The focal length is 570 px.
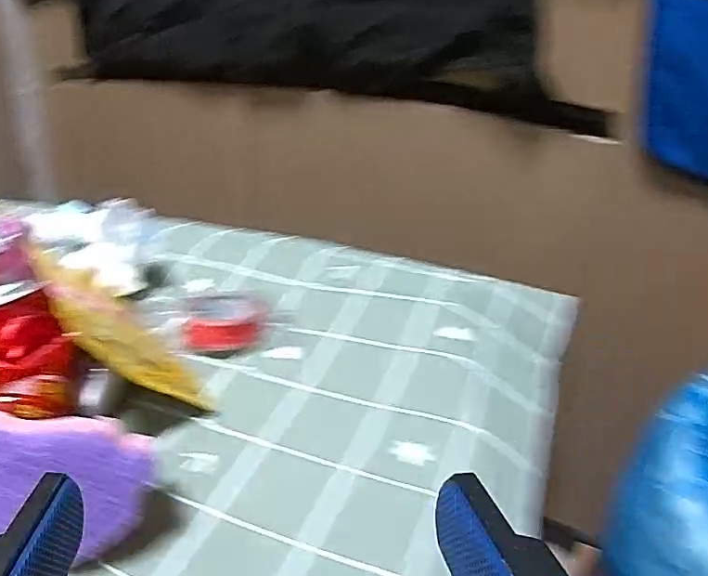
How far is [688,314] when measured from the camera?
52.4cm

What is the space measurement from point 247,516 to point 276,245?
0.859 ft

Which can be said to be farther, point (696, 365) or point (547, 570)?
point (696, 365)

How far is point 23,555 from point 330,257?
37.9 centimetres

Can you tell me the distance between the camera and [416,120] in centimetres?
59.8

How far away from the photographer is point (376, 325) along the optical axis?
368 millimetres

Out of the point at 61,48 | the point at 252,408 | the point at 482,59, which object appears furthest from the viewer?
the point at 61,48

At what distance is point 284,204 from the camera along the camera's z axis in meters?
0.74

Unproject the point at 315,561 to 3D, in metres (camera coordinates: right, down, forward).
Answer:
(-0.014, 0.115, 0.223)

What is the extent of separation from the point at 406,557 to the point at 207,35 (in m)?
0.64

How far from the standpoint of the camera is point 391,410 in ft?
1.00

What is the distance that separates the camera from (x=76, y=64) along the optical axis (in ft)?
2.69

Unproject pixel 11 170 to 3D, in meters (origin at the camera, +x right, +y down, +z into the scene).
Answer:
(-0.616, -0.228, 0.898)

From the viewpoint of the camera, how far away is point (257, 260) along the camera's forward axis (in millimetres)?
445

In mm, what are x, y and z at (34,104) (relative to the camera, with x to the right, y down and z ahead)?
(-574, -354, 902)

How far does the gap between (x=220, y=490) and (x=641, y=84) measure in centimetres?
48.5

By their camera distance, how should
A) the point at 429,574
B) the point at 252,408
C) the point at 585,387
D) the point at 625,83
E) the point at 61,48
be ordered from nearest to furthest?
the point at 429,574, the point at 252,408, the point at 625,83, the point at 585,387, the point at 61,48

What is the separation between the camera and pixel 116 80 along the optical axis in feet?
2.59

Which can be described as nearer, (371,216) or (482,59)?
(482,59)

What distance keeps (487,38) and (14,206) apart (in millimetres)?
554

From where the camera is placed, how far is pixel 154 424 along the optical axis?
29.2 cm

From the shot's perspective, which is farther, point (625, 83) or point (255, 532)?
point (625, 83)

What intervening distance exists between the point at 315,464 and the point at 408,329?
12.0 cm
